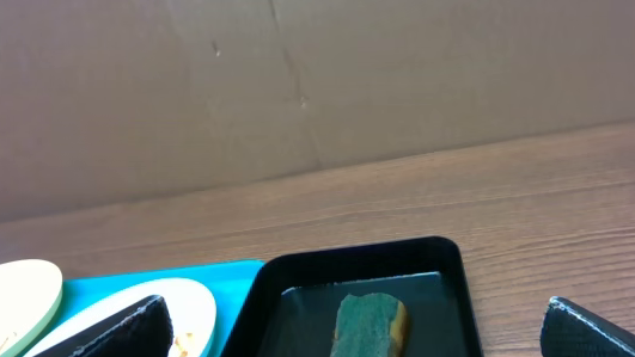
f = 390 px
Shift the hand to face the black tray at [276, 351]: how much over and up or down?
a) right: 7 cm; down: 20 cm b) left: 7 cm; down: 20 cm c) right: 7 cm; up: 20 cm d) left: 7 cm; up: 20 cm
b
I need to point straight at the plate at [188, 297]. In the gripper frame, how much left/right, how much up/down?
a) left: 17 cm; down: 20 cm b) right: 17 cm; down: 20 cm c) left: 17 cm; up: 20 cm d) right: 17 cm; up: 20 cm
a
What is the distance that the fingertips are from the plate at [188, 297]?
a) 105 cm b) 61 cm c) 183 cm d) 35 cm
d
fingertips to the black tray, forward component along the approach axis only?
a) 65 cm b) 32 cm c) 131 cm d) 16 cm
d
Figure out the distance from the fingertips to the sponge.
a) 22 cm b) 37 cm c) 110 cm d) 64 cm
a
